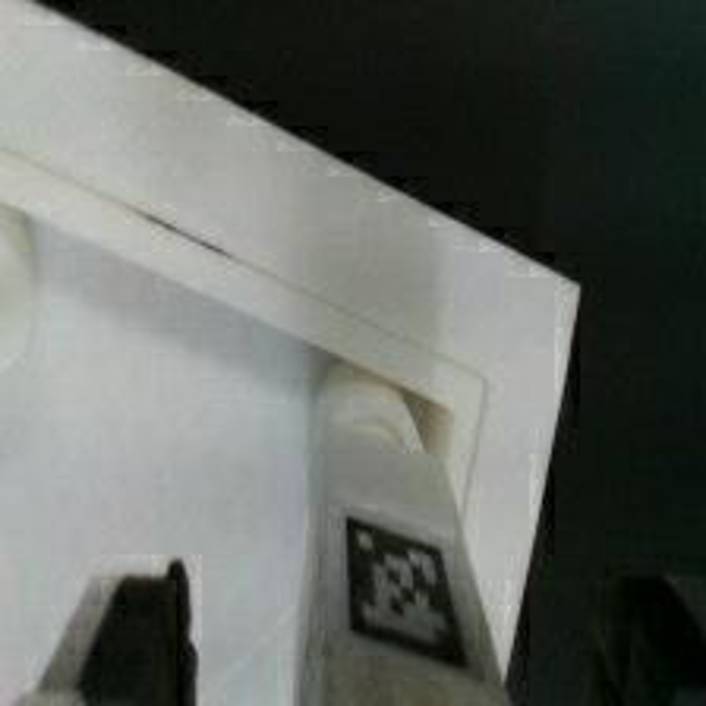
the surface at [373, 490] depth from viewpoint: 0.106 metres
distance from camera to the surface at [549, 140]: 0.156 metres
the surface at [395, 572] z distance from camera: 0.091 metres
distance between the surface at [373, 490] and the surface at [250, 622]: 0.072 metres
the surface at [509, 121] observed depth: 0.154 metres
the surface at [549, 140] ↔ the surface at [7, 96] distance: 0.146 metres
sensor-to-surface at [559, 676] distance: 0.177 metres
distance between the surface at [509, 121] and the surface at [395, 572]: 0.097 metres
